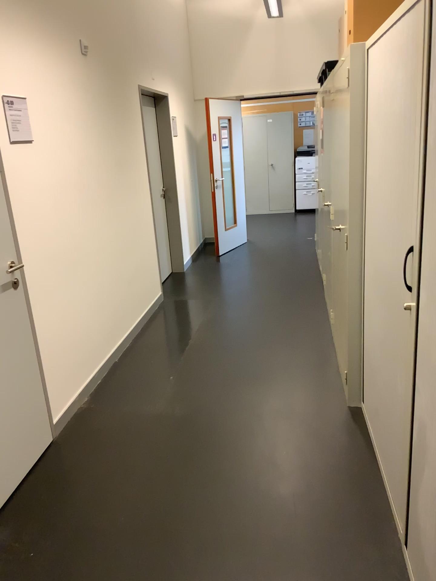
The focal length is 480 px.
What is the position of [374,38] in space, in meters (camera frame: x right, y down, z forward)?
(0.63, -0.99, 1.94)

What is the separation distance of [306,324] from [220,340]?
0.75 m

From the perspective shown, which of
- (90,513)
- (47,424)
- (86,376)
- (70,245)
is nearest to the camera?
(90,513)

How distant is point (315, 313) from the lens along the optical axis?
13.9 ft

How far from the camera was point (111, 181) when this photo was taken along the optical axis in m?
3.61

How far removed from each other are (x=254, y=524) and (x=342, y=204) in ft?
5.92

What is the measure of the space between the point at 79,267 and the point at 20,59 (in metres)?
1.21

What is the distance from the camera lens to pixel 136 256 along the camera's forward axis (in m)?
4.18

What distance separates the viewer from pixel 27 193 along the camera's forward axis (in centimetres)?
244

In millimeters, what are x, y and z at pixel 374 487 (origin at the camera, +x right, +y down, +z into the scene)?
(695, 898, 2127)

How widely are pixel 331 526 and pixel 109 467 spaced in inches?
43.0

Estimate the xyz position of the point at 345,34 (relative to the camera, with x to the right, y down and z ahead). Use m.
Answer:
(0.67, -1.31, 2.53)

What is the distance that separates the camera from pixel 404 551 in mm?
1640

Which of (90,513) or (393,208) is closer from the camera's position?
(393,208)

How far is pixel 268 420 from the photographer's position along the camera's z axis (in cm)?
269

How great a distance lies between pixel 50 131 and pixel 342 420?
2.27 metres

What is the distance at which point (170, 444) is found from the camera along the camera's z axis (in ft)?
8.32

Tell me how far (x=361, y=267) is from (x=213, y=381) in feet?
4.10

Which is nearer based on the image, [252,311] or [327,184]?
[327,184]

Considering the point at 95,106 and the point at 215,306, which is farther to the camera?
the point at 215,306

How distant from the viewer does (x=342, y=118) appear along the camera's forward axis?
9.47 feet

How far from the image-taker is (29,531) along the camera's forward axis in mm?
2023

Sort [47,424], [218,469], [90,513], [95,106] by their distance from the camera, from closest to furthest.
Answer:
[90,513] → [218,469] → [47,424] → [95,106]
